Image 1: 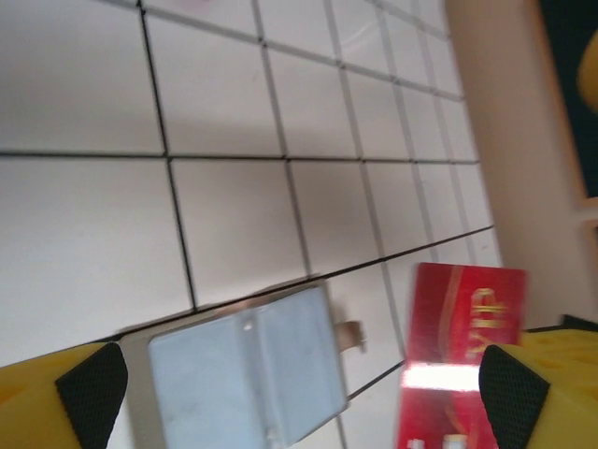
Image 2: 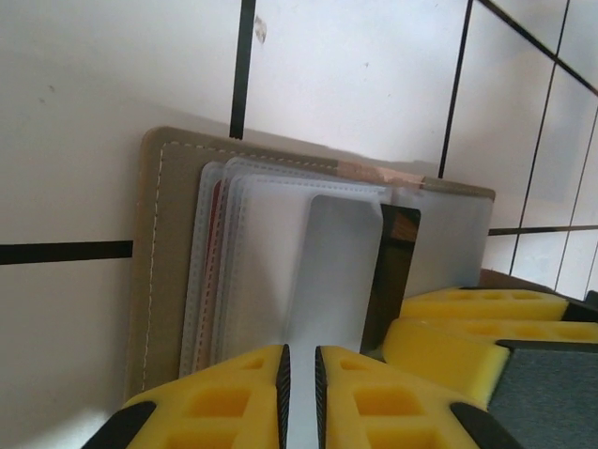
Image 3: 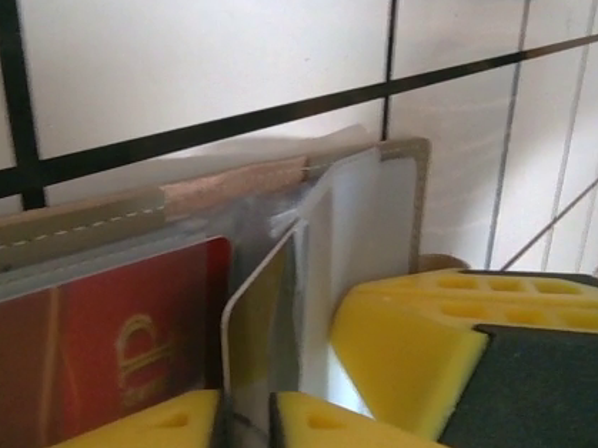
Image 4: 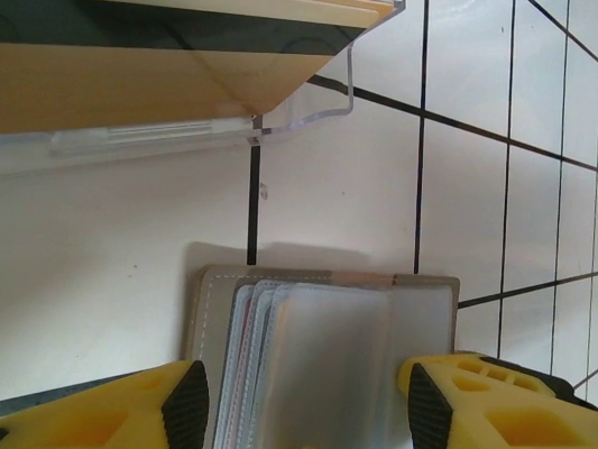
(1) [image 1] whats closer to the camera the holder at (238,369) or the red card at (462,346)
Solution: red card
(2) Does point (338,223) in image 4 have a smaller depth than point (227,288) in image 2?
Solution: nope
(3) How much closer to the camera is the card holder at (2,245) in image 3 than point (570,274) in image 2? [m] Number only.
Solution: 0.24
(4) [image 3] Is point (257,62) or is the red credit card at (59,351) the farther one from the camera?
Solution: point (257,62)
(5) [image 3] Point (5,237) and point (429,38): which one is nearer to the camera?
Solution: point (5,237)
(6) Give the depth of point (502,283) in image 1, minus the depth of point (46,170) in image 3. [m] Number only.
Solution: 0.07
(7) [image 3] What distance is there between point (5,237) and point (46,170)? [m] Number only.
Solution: 0.01
